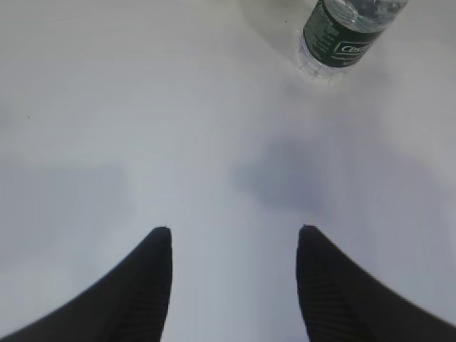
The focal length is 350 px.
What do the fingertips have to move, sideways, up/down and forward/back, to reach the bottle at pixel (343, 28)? right by 8.5 centimetres, then up by 7.0 centimetres, then forward by 19.1 centimetres
